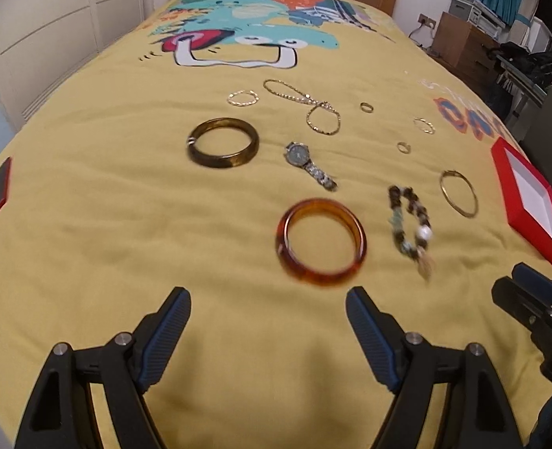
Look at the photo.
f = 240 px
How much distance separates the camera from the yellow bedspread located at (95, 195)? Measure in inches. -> 7.8 inches.
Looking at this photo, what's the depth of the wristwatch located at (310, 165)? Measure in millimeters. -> 231 millimeters.
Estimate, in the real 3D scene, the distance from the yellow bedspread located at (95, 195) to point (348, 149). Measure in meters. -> 0.275 meters.
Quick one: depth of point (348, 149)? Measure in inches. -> 9.8 inches.
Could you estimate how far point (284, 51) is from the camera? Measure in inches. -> 15.2 inches.
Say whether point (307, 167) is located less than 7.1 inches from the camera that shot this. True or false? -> False.
